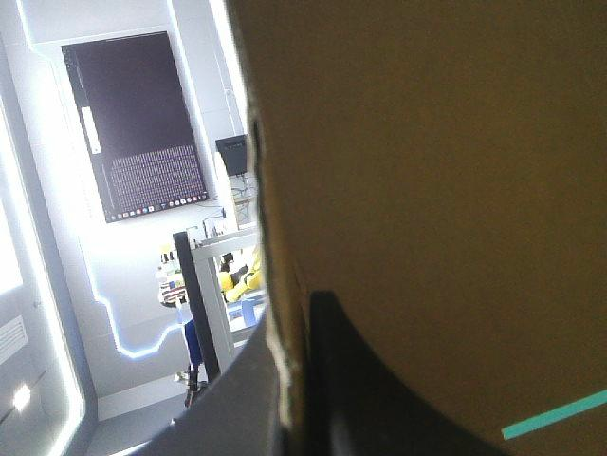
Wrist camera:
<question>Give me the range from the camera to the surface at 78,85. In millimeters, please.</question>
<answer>5012 millimeters</answer>
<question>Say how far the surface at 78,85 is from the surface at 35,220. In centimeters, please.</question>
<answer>147.7 centimeters</answer>
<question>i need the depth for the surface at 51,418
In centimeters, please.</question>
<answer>429.5 centimeters</answer>
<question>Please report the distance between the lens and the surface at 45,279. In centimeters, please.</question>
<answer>467.5 centimeters</answer>
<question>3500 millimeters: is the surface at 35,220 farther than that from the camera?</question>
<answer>yep</answer>
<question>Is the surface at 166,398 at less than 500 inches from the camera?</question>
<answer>yep</answer>
